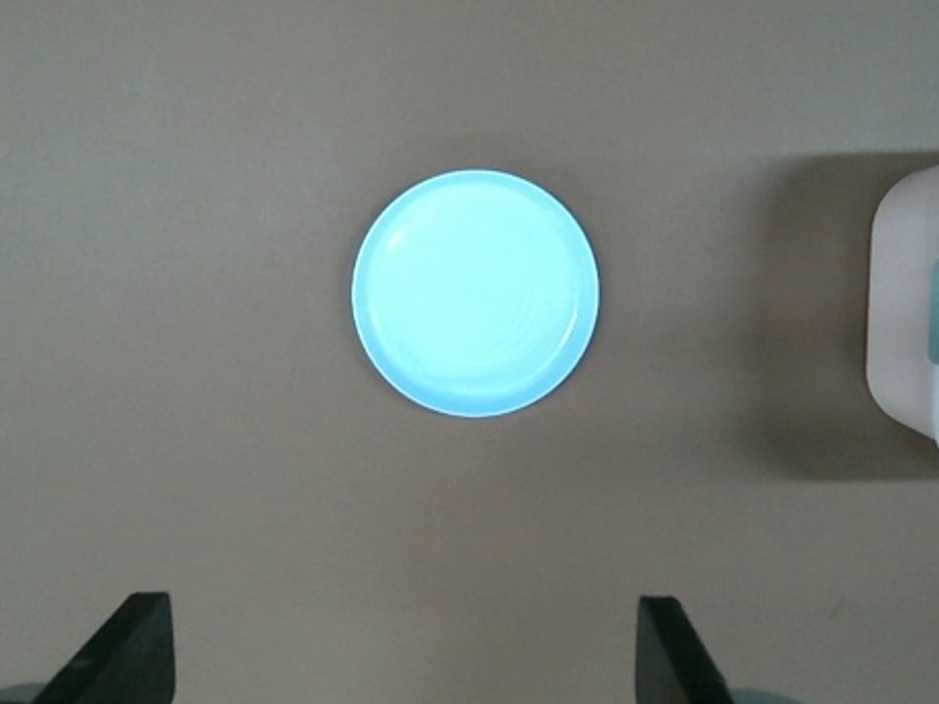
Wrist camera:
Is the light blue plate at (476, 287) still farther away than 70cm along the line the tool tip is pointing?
no
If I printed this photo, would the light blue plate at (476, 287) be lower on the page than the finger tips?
No.
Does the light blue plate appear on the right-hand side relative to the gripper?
yes
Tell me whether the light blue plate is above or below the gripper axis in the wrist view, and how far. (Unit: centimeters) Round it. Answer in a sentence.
Nudge it 7cm up.
